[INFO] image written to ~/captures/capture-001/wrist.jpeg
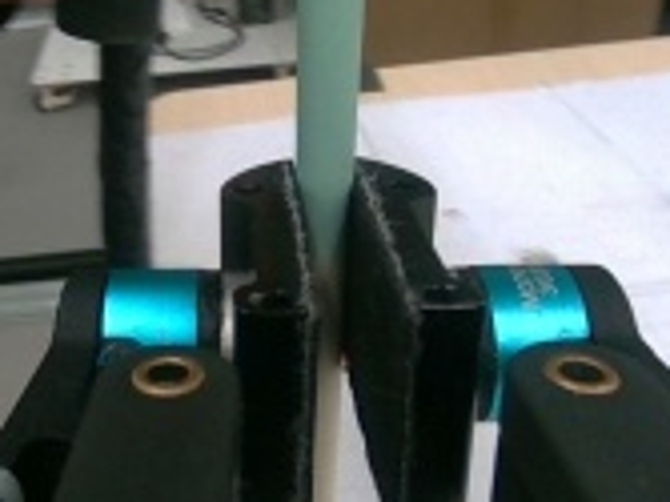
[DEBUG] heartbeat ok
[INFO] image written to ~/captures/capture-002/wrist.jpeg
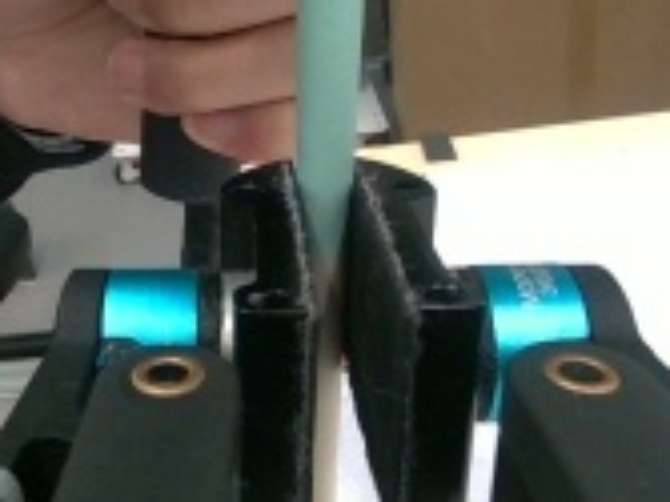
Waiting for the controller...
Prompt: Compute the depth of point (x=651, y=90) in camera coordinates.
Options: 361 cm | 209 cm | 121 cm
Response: 209 cm

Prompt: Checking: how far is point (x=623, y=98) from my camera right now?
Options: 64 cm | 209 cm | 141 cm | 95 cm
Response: 209 cm

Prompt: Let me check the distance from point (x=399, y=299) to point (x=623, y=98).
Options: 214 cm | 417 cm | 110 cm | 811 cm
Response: 214 cm

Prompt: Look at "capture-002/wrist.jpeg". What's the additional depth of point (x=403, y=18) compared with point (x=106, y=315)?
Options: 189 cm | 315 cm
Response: 189 cm

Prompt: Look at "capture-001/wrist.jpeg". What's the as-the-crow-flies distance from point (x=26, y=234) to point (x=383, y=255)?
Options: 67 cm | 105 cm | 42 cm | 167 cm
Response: 167 cm

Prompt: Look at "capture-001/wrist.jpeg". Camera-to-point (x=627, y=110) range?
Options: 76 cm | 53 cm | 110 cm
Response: 53 cm

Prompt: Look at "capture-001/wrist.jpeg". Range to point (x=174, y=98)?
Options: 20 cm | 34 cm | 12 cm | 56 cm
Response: 56 cm

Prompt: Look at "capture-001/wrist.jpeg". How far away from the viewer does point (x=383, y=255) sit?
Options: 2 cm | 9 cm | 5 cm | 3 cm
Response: 9 cm

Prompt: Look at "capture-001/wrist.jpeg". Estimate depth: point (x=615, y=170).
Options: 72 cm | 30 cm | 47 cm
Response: 47 cm

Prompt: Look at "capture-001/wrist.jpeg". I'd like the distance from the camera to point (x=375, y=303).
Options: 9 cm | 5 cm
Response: 9 cm

